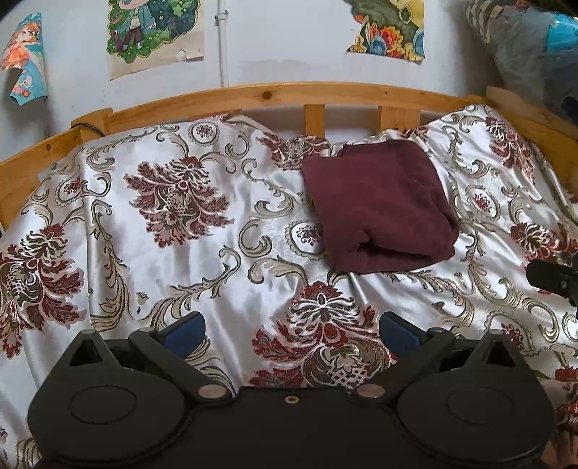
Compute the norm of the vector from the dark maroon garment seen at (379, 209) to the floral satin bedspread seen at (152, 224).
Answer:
~28.1 cm
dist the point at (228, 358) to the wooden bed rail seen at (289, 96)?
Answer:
approx 53.3 cm
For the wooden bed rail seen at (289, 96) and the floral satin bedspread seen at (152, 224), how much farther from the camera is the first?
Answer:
Just about 21.7 cm.
